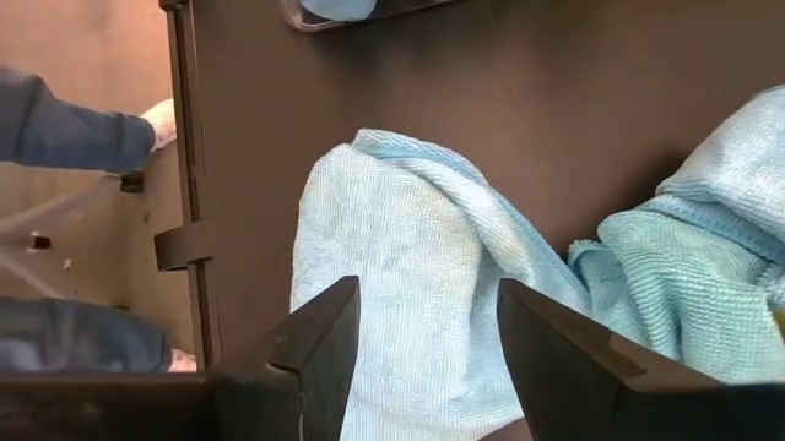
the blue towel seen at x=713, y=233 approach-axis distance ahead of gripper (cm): 5.3
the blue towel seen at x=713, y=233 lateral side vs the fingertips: right
